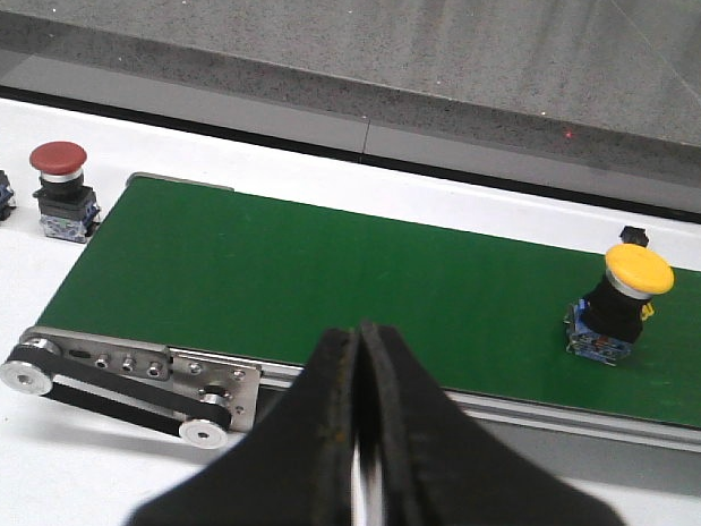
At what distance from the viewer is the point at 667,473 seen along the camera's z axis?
39.0 cm

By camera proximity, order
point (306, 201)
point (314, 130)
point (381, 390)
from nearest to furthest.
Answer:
point (381, 390), point (306, 201), point (314, 130)

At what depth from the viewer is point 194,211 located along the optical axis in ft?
1.324

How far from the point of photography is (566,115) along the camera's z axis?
1.835ft

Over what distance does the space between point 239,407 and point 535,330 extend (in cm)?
19.6

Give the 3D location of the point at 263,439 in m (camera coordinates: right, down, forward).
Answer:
(-0.011, 0.023, 0.073)

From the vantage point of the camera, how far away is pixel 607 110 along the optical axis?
582 mm

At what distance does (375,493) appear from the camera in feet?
0.305

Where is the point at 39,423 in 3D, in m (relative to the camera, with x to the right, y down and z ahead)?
(-0.189, 0.097, 0.348)

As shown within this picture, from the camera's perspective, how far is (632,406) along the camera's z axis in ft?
1.107

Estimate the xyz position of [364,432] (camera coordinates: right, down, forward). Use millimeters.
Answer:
(3, 32, 108)

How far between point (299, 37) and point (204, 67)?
11.3 cm

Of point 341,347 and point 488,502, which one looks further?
point 341,347

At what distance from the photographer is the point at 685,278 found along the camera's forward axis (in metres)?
0.435

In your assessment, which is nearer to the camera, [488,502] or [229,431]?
[488,502]

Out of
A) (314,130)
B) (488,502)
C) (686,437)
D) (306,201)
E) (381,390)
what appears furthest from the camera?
(314,130)

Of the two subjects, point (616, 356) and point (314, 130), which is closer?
point (616, 356)

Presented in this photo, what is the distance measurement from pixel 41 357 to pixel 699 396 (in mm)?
385

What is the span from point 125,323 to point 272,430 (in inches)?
10.86

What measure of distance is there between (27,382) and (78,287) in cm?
6.1

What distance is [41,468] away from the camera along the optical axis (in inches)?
12.94

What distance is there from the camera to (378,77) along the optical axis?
1.818ft

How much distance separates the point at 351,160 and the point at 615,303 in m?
0.347
